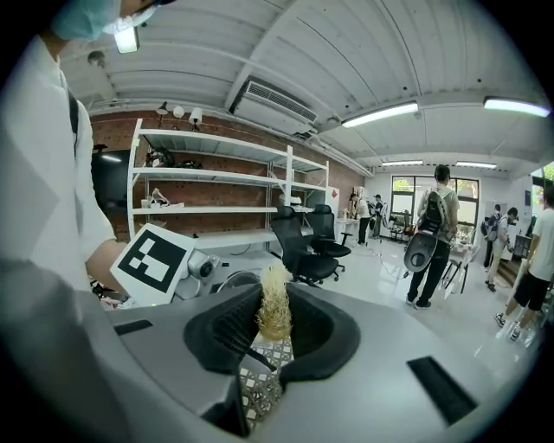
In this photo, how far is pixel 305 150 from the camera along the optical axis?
287.8 cm

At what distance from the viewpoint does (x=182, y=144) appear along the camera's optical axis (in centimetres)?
136.6

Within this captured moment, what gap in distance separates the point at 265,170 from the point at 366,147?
303.4 cm

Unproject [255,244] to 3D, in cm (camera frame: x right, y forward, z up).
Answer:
(-36.3, 239.7, -48.2)

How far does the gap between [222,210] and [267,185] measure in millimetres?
1132

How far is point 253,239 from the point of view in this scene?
180.3 centimetres

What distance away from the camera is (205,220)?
1922 millimetres

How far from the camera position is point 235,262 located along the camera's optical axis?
6.306ft

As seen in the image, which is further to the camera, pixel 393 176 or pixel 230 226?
pixel 393 176

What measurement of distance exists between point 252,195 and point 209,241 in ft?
3.707

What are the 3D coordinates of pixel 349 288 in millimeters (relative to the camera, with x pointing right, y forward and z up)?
(1055, 1588, -998)

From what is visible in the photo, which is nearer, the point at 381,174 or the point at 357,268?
the point at 357,268

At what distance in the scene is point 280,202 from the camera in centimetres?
215.9

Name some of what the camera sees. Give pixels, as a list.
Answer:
- loofah (275,305)

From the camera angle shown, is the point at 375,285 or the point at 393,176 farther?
the point at 393,176

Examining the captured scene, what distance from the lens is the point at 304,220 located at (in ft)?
9.794

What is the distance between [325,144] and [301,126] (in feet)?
2.786

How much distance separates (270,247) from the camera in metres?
2.529
